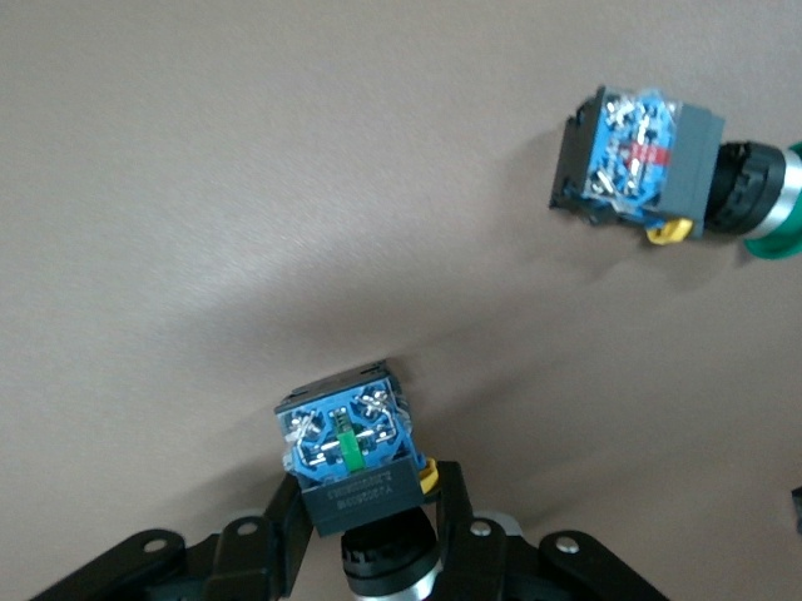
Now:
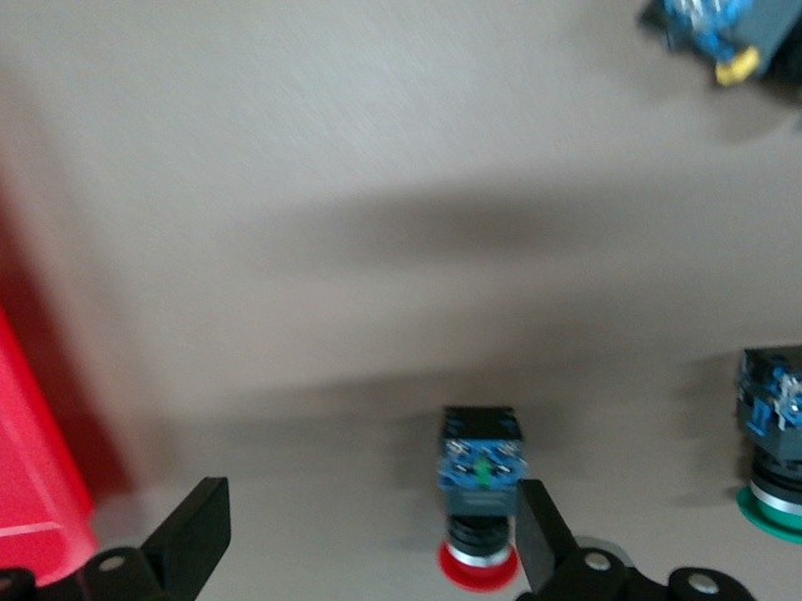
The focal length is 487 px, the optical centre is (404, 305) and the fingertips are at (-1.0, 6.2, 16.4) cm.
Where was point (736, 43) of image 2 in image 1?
[664, 214]
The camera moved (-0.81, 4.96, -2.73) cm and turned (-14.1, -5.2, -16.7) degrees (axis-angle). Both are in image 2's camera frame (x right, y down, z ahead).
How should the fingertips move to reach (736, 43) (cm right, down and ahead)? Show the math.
In image 1: (664, 214)
Lens distortion: small
Without the rotation = (664, 214) rotated by (14.1, 5.2, 16.7) degrees = (778, 172)
Disparity in y = 172 - 43 = 129 px
Pixels from centre = 172 - 305 = -133 px
Depth = (focal length * move down - pixels from centre * move ahead) / disparity = (487 * 4.96 - (-133) * (-2.73)) / 129 = (2415.52 - 363.09) / 129 = 2052.43 / 129 = 15.9 cm
Right of the camera = (x - centre x) * depth / focal length = (736 - 404) * 15.9 / 487 = 10.8 cm
Down from the camera = (y - centre y) * depth / focal length = (43 - 305) * 15.9 / 487 = -8.6 cm
From the fingertips = (right, down, depth) - fingertips = (10.8, -8.6, 15.9) - (-1.0, 6.2, 16.4) = (11.8, -14.8, -0.5) cm
Between the fingers? no
